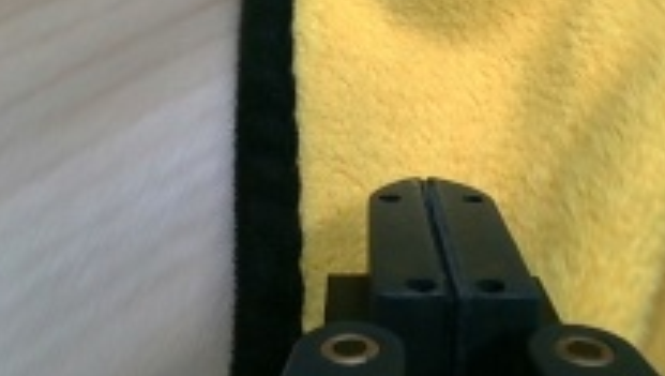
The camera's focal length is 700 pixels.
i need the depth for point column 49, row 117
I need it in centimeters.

11.7 centimeters

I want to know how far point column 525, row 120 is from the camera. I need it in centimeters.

11.4 centimeters

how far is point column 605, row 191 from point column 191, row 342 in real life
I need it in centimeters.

6.5 centimeters

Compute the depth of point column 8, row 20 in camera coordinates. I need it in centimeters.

12.4 centimeters

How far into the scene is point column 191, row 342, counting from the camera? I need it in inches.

4.1 inches

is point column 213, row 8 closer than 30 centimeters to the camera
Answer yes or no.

yes

